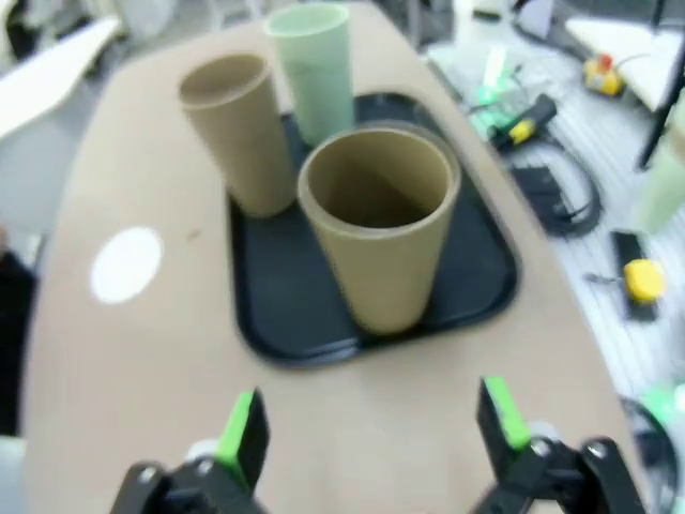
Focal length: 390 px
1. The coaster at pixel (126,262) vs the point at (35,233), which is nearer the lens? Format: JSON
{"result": "coaster at pixel (126,262)"}
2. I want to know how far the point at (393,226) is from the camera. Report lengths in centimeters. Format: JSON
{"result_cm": 30.4}
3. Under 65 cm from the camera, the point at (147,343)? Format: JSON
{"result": true}
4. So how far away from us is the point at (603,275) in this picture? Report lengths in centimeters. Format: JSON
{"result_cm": 47.6}
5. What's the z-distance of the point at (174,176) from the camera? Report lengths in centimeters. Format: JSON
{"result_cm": 46.9}
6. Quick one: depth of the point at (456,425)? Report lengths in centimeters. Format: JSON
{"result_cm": 28.2}
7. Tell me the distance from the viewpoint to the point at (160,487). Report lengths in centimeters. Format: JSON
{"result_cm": 7.5}
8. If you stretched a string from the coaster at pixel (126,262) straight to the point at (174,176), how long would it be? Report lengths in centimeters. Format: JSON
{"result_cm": 13.4}
